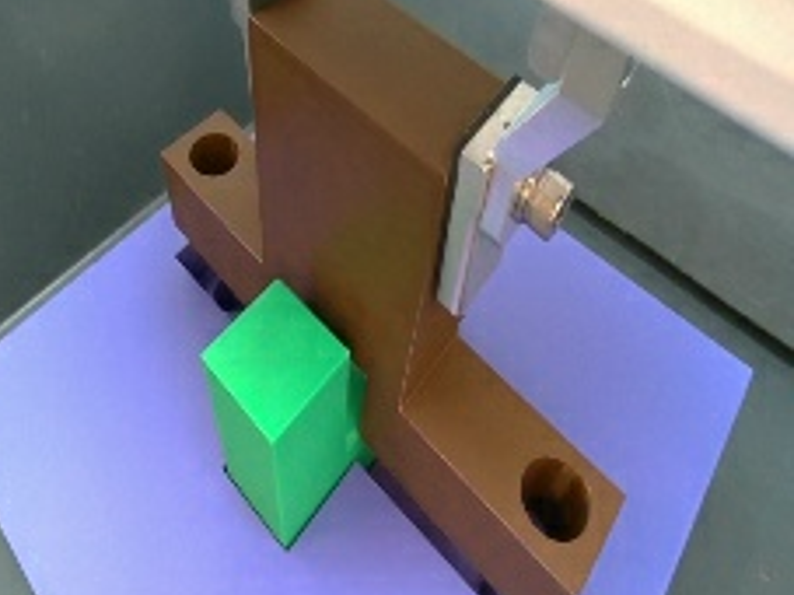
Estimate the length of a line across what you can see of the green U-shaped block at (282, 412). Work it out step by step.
True span ≈ 5.9 cm
Endpoints: (213, 343), (341, 471)
Span in the image = sqrt((341 - 213)^2 + (471 - 343)^2) = 181 px
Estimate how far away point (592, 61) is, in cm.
8.8
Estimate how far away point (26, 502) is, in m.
0.186
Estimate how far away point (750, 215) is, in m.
0.289
